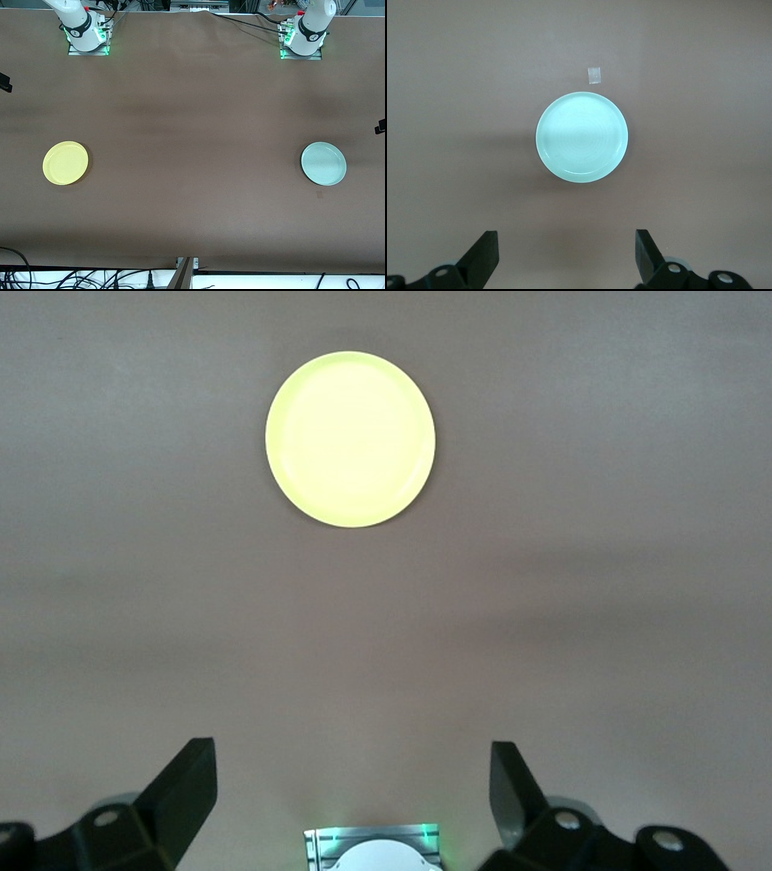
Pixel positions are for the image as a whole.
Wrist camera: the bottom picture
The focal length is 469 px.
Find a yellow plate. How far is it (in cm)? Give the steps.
Pixel: (350, 439)
Edges: (350, 352), (350, 527)
Size in the image = 527 - 352 = 175 px
Actual size ~ 18.7 cm
Distance from the camera = focal length * actual size / size in the image = 469 * 18.7 / 175 = 50.1 cm
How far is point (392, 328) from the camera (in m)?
0.495
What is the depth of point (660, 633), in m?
0.599
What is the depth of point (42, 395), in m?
0.503
